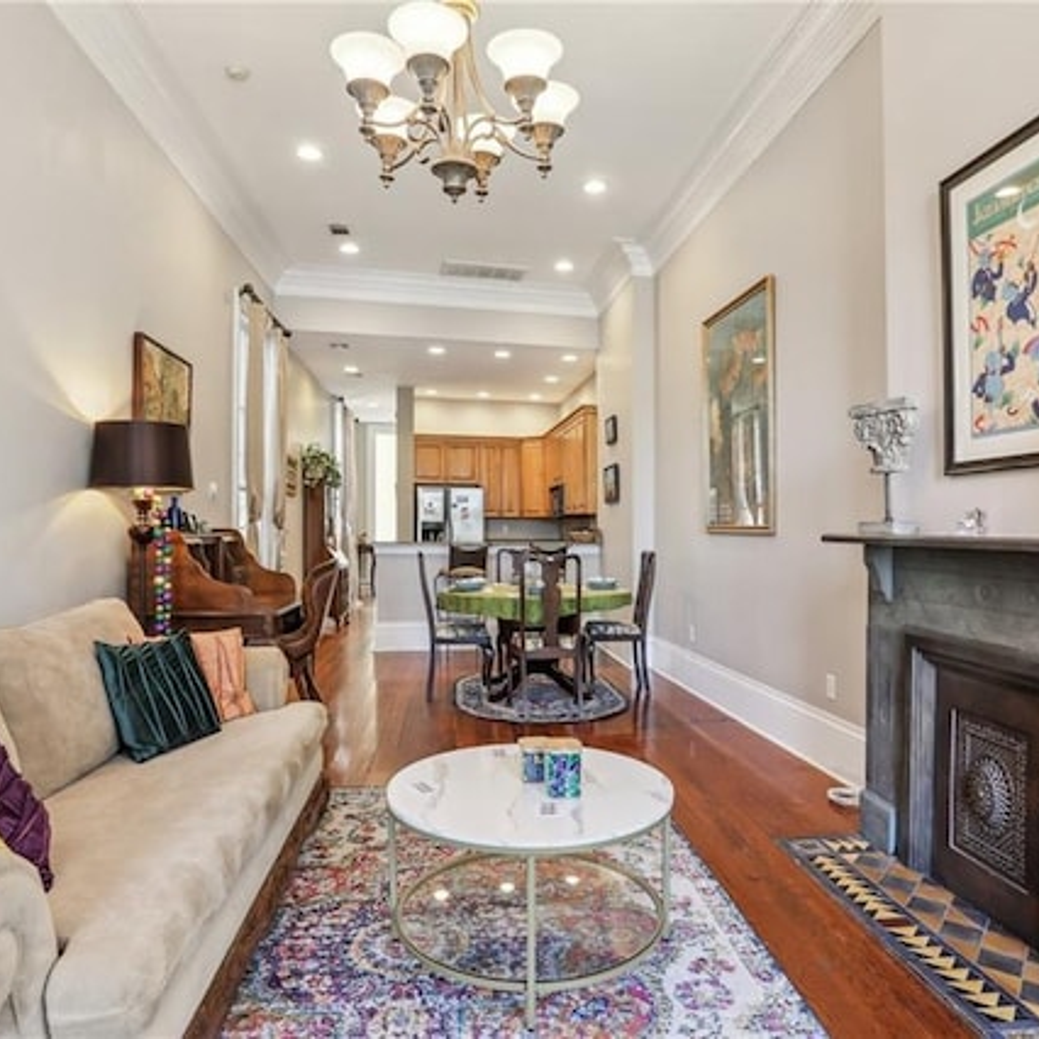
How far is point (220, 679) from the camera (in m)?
2.72
